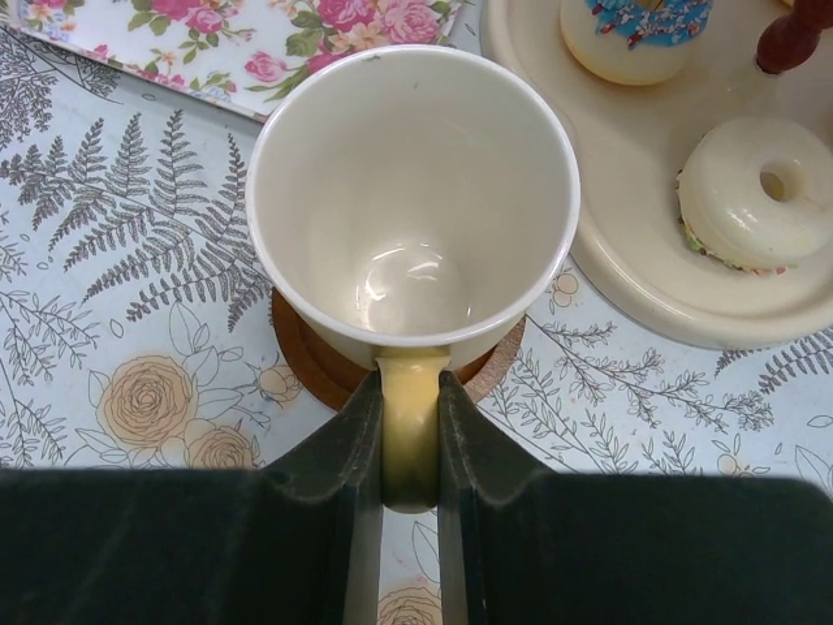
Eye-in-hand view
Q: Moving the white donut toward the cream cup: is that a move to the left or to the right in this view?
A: left
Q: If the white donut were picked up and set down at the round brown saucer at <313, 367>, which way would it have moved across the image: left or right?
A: left
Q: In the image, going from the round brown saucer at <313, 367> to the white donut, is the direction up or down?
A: up
